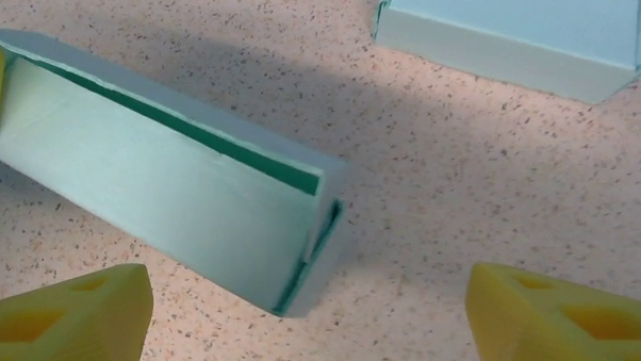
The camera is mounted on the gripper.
delta to the thin teal paper box at pixel (524, 0) (gripper frame)	13.1 cm to the right; 3.2 cm up; 19.0 cm forward.
